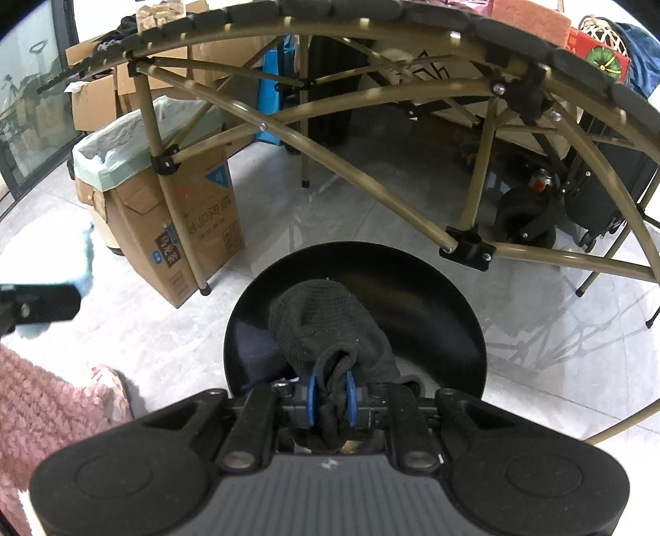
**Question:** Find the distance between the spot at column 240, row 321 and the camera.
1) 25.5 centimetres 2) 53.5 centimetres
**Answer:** 1

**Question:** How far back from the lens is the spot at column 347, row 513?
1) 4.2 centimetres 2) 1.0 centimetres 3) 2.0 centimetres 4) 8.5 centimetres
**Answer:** 1

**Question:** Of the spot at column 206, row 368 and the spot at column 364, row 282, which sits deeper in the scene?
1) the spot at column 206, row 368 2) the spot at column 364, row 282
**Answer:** 1

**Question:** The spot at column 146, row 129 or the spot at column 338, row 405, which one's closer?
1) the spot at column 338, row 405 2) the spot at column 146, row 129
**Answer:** 1

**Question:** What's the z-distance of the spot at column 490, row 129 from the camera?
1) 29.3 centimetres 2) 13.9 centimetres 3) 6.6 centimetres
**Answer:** 1

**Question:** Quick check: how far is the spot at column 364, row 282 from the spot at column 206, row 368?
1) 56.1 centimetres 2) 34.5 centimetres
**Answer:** 2

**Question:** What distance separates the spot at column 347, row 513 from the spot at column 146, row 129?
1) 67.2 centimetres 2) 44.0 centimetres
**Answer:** 2

